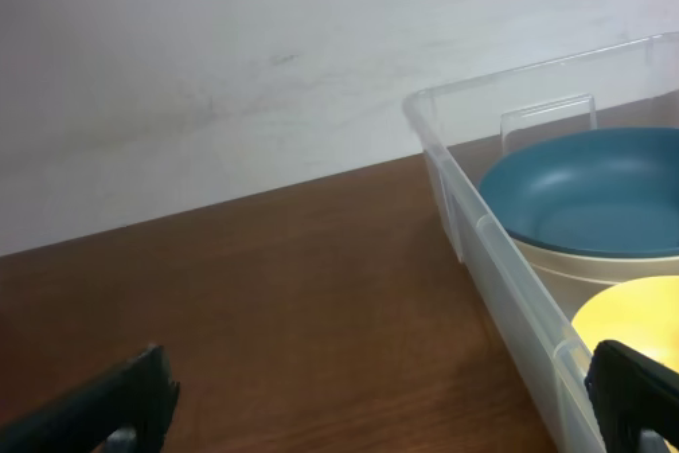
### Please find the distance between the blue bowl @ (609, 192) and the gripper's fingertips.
approx. 0.362 m

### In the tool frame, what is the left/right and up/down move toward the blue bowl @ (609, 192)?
right by 0.201 m, down by 0.084 m

